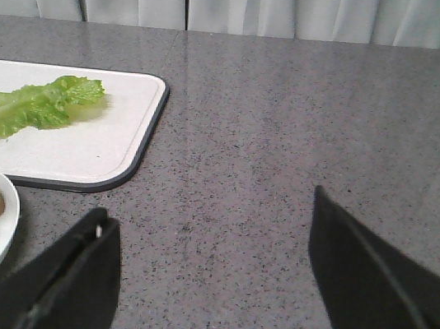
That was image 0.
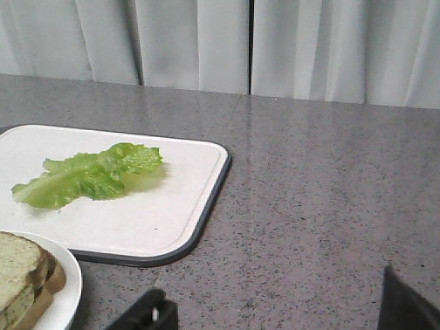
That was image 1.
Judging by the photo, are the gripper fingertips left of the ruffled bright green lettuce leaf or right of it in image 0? Right
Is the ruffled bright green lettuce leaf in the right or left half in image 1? Left
